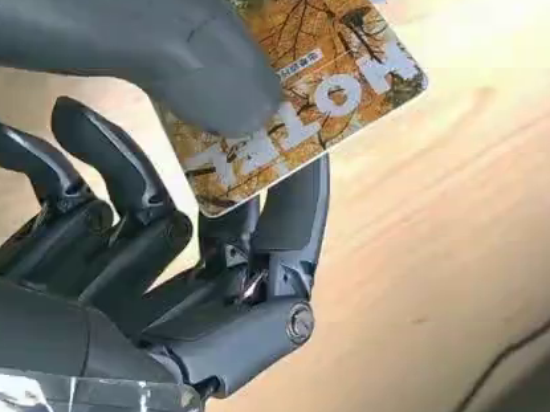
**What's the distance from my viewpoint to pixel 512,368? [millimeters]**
389 millimeters.

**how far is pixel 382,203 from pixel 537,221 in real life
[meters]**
0.135 meters.

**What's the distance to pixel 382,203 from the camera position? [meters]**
0.287 meters.

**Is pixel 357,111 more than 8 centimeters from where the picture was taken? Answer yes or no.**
Yes.

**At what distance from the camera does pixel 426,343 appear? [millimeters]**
344 millimeters.

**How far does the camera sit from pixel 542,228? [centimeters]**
36.7 centimeters.

